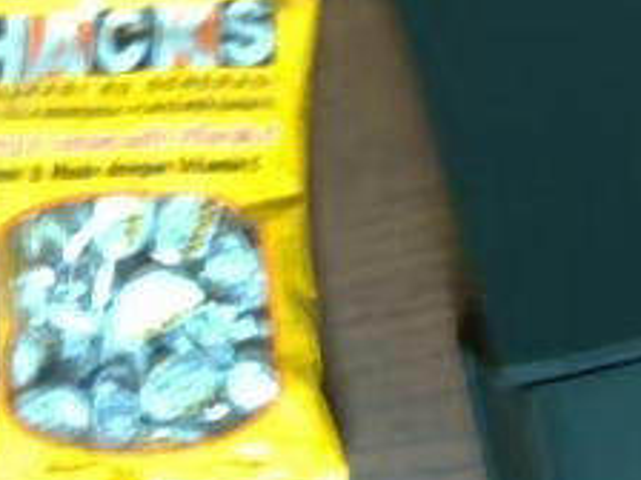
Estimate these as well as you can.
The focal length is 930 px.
### what is distance of the spot at pixel (178, 470) to the camera
26.3 centimetres.

### what is distance of the spot at pixel (519, 472) to the camera
28.4 centimetres.

### what is distance of the spot at pixel (153, 127) to the camera
25.7 centimetres.

### what is distance of the spot at pixel (279, 190) to the camera
26.2 centimetres.

### what is distance of the spot at pixel (55, 158) to the camera
25.7 centimetres.

